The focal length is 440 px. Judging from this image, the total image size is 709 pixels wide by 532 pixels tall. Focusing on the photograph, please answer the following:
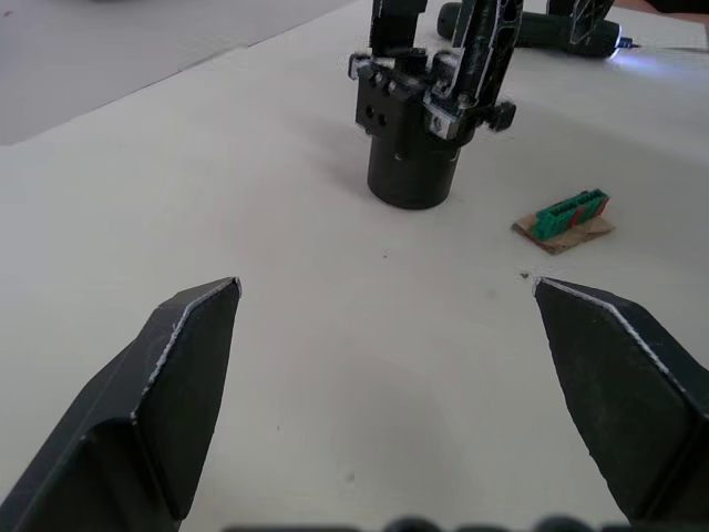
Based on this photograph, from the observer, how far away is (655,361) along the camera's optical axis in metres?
0.064

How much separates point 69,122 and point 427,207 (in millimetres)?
248

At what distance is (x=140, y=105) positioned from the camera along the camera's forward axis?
314 millimetres

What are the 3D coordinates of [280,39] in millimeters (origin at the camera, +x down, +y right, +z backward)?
(-214, -70, -413)

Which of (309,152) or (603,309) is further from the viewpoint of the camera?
(309,152)

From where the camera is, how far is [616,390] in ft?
0.237

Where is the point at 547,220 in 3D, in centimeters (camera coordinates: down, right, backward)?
(-2.2, 9.8, -22.0)

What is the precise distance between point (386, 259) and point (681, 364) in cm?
15.6

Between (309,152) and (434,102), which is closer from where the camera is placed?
(434,102)

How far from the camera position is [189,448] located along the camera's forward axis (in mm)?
71

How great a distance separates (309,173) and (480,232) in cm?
10.5

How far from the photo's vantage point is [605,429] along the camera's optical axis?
0.076 meters

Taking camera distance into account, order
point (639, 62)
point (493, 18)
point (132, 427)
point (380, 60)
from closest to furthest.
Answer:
point (132, 427) → point (493, 18) → point (380, 60) → point (639, 62)

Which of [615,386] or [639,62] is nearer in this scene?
[615,386]

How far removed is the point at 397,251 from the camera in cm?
22.0

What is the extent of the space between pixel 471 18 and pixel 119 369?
0.185m

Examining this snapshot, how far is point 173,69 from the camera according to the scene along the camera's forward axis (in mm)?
354

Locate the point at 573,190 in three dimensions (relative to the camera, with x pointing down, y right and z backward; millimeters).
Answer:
(-45, 134, -266)

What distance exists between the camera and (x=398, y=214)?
0.241 meters

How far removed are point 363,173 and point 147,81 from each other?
0.668ft

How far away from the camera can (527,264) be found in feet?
0.716

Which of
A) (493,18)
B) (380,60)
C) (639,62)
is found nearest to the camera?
(493,18)

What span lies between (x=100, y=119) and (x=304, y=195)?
16.7 cm
